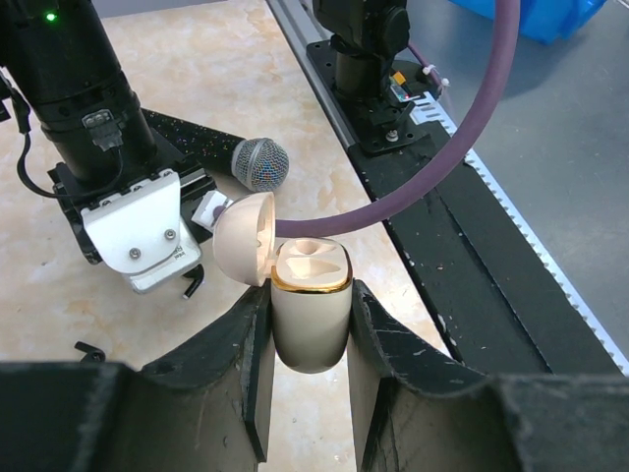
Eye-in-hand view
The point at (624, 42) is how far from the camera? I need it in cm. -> 58.6
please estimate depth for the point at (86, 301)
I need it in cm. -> 35.0
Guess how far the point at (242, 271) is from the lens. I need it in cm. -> 11.9
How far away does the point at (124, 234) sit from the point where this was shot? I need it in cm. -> 21.3
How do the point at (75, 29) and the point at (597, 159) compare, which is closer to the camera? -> point at (75, 29)
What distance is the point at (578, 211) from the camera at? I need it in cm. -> 42.2
